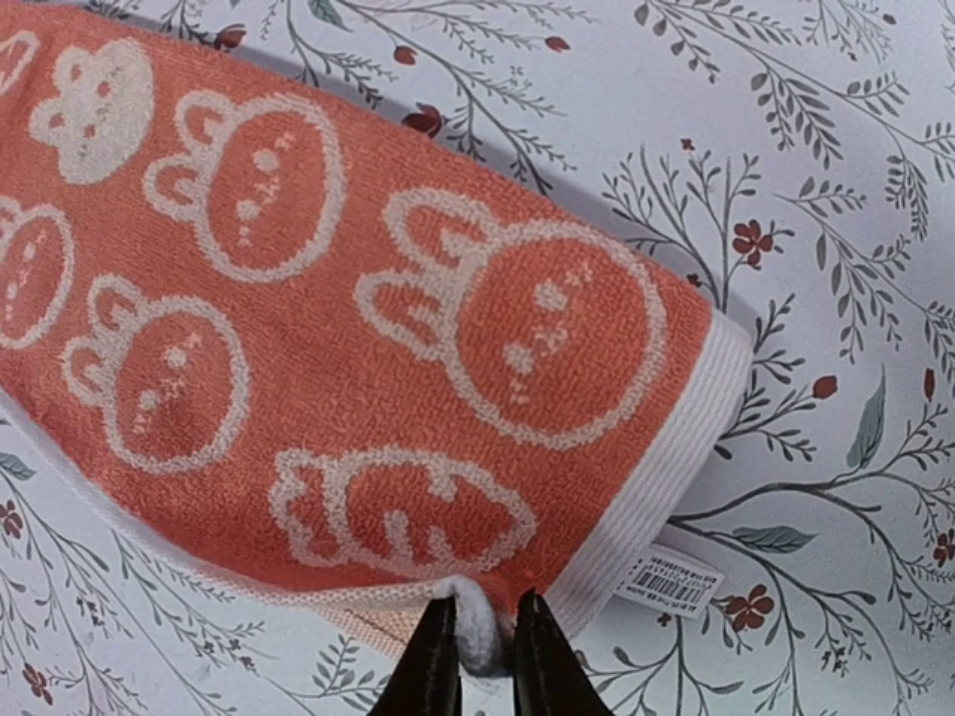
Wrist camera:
[INFO] the orange towel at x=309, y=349 separation from fingertips: 7.2 cm
